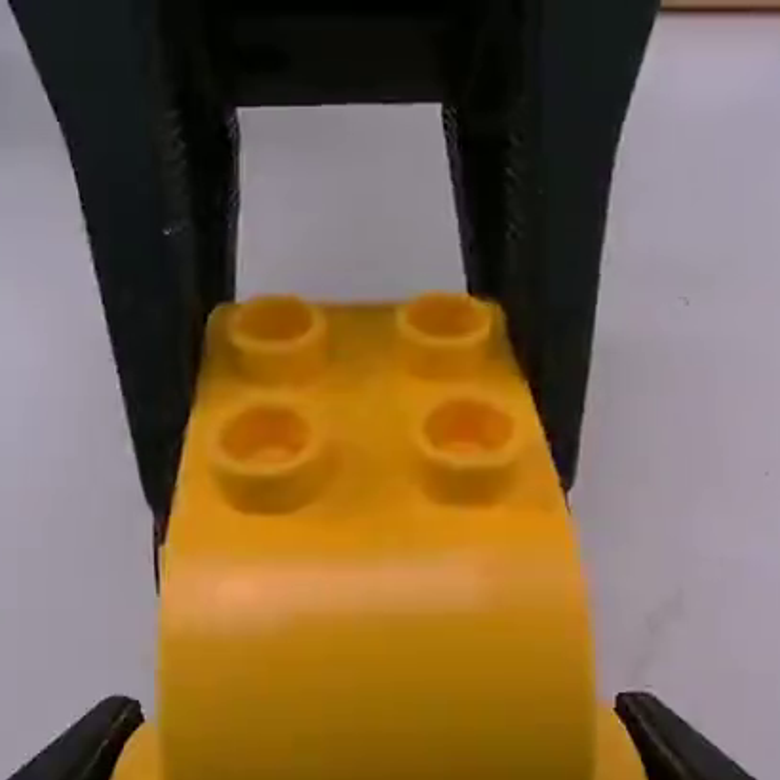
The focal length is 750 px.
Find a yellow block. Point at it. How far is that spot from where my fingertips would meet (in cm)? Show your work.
Where the fingertips would meet: pixel (390, 739), depth ≈ 9.5 cm
Yellow block: pixel (375, 655), depth ≈ 5.3 cm
Forward = object depth - fingertip depth = 5.3 - 9.5 = -4.2 cm
Right of the fingertips ≈ -0.1 cm
Down from the fingertips ≈ -2.1 cm
Total distance = sqrt(forward^2 + right^2 + down^2) = sqrt((-4.2)^2 + (-0.1)^2 + (-2.1)^2) = 4.7 cm
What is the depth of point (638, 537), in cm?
13.8
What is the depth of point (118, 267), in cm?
6.7
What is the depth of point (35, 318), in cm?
18.6
